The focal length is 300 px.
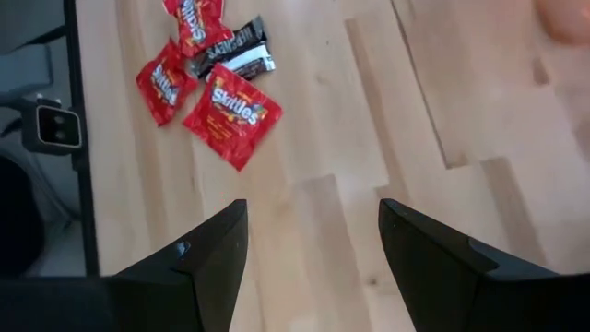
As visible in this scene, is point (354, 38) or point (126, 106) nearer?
point (354, 38)

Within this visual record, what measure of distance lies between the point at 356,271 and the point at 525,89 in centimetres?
19.2

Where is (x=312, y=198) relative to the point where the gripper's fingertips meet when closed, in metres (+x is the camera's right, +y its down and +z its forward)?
(0.007, 0.012, 0.155)

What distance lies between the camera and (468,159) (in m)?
0.230

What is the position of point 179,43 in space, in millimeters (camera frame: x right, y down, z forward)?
(-120, -126, 313)

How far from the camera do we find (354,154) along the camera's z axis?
0.257 metres

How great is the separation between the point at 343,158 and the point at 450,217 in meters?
0.095

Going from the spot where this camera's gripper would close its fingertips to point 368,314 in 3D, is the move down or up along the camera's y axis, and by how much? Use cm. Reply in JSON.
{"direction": "down", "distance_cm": 10.2}

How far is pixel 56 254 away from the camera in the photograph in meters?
0.345

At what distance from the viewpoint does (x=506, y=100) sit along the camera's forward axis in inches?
8.96

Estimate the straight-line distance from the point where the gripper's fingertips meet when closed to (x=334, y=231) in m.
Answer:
0.153

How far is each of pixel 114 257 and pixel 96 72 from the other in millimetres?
221

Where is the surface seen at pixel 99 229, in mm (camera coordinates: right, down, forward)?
(-216, 72, 330)

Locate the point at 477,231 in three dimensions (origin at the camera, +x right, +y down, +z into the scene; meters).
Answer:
(0.138, 0.050, 0.223)

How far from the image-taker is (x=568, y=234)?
206mm

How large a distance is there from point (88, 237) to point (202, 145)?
0.173 meters

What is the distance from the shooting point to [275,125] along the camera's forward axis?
0.283m

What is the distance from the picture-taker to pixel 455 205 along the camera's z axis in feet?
0.753

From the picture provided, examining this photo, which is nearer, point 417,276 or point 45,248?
point 417,276

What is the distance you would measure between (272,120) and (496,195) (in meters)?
0.192

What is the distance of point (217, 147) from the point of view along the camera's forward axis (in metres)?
0.295

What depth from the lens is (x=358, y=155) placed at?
257 mm

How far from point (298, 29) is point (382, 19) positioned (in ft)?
0.254

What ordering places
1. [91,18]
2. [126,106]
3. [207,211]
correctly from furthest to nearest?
[91,18] → [126,106] → [207,211]

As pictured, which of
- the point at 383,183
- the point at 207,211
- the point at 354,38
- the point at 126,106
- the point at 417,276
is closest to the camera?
the point at 417,276

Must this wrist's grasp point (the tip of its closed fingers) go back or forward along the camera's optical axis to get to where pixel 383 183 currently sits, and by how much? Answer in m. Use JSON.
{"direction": "forward", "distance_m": 0.138}

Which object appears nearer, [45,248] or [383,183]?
[383,183]
